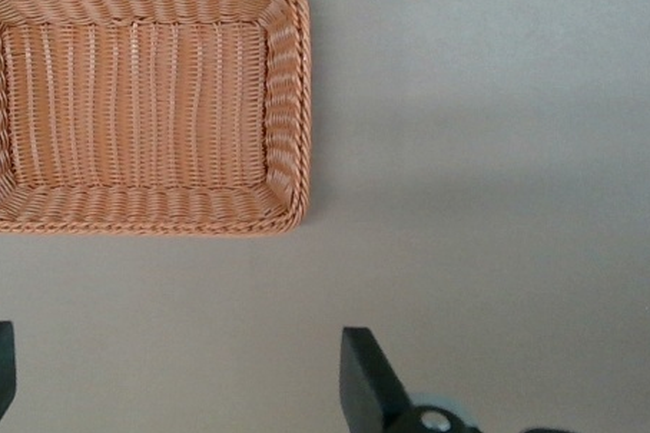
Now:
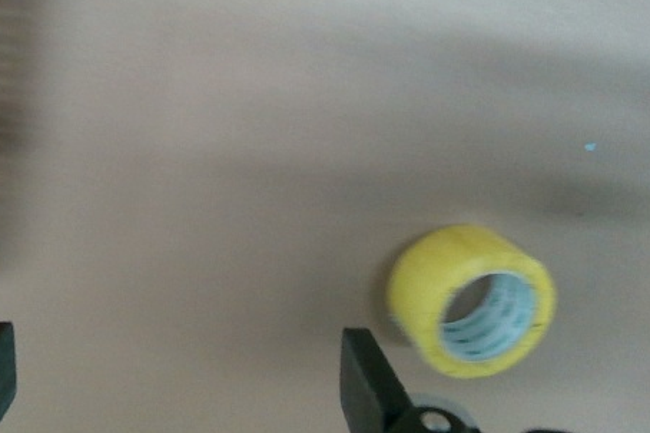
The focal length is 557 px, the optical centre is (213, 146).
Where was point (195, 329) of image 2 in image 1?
[457, 234]
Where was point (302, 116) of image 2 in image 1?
[500, 66]
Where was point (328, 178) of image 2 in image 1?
[529, 106]
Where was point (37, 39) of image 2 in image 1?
[323, 53]
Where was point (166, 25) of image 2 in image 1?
[399, 27]
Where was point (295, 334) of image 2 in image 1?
[533, 230]
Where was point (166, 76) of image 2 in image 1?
[404, 59]
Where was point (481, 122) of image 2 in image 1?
[635, 43]
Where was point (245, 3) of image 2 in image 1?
[445, 2]
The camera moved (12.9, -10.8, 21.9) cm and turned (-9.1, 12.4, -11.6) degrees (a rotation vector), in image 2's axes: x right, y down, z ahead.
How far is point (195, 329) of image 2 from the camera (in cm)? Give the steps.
In image 1: (457, 234)
Lens distortion: small
Without the rotation = (457, 234) rotated by (9.1, -12.4, 11.6) degrees = (310, 174)
Parallax in y = 174 − 329 = -155 px
Pixels from centre = 174 − 146 = 28 px
Depth = (focal length × move down − pixels from centre × move ahead) / parallax = (557 × (-10.8) − 28 × 21.9) / (-155) = (-6015.6 − 613.2) / (-155) = -6628.8 / (-155) = 42.8 cm
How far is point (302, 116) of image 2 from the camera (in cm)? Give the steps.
In image 1: (500, 66)
Lens distortion: small
Without the rotation = (500, 66) rotated by (9.1, -12.4, 11.6) degrees = (385, 29)
Parallax in y = 29 − 116 = -87 px
Pixels from centre = 29 − 146 = -117 px
Depth = (focal length × move down − pixels from centre × move ahead) / parallax = (557 × (-10.8) − (-117) × 21.9) / (-87) = (-6015.6 − (-2562.3)) / (-87) = -3453.3 / (-87) = 39.7 cm
